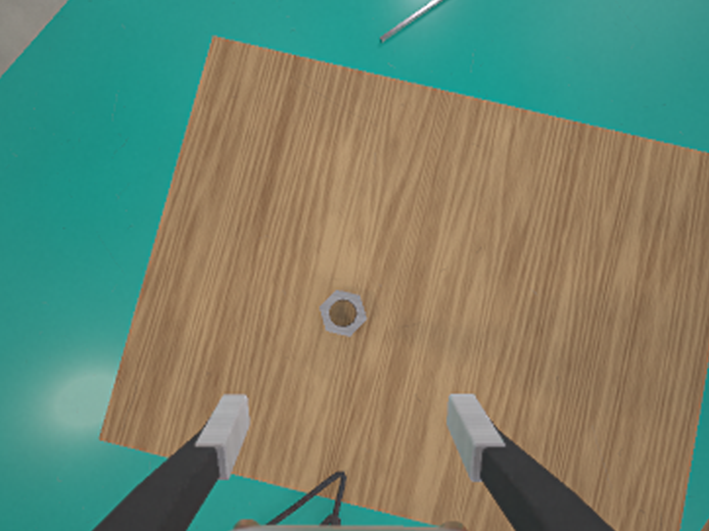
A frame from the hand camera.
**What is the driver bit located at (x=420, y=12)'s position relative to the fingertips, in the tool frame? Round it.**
5 cm right, 19 cm up and 18 cm forward.

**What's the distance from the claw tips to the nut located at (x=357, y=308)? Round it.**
10 cm.

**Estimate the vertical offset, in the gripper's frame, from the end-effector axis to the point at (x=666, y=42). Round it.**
17 cm up.

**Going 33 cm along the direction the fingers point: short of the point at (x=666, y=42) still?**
No.

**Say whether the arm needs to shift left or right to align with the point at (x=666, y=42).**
Right.

